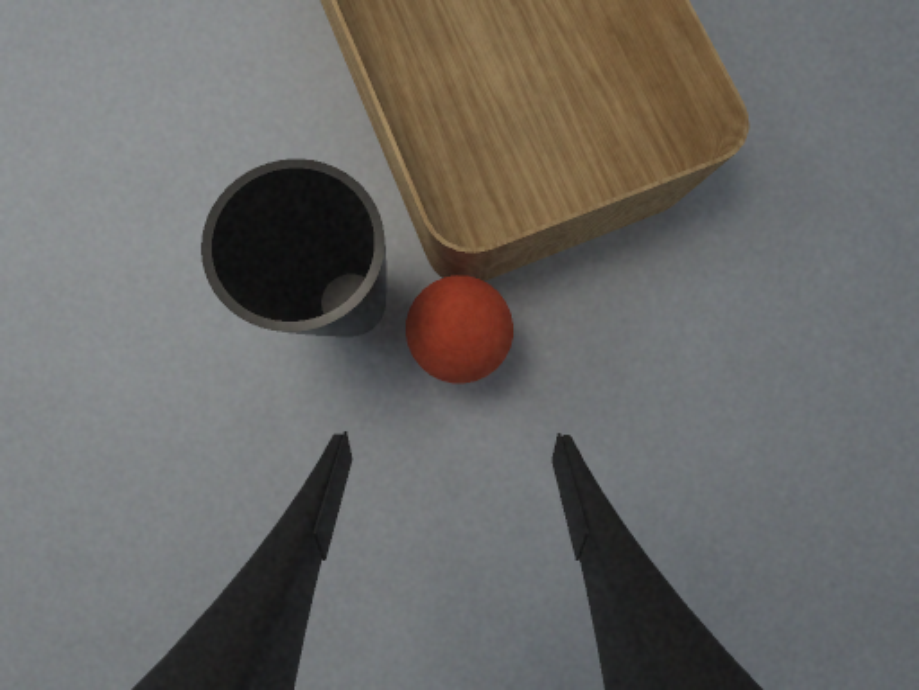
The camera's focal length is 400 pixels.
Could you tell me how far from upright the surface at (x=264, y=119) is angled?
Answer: 90 degrees.
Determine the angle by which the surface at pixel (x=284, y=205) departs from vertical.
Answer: 7 degrees.
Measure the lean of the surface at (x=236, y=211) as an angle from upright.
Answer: 6 degrees.
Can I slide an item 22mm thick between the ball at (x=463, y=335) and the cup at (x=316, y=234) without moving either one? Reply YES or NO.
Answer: NO.
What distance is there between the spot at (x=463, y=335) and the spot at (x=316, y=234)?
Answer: 104mm.
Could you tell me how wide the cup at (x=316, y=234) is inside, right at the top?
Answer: 69mm.
